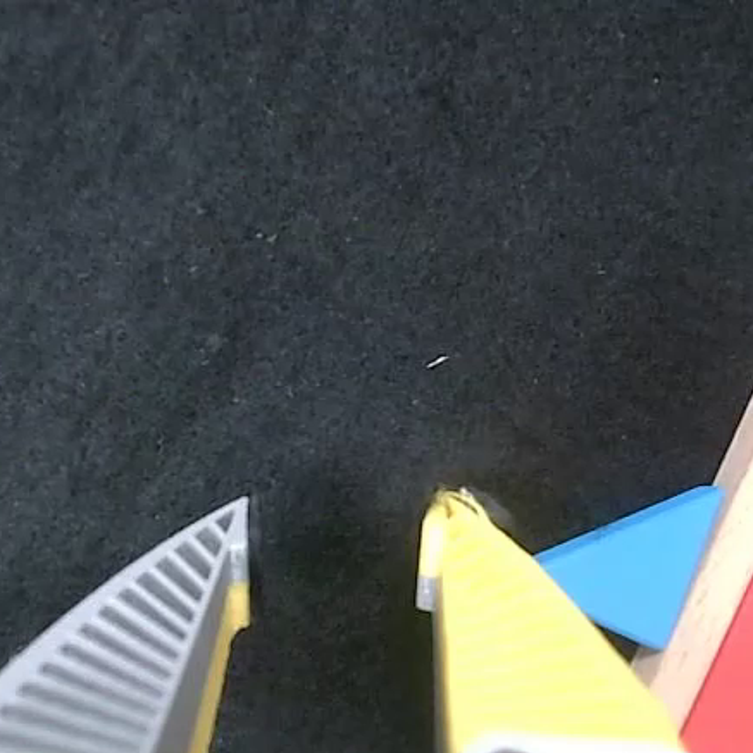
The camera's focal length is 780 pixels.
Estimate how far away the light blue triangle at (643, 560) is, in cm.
14.8
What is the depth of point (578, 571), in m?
0.148
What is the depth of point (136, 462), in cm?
14.6
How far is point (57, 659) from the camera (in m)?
0.093
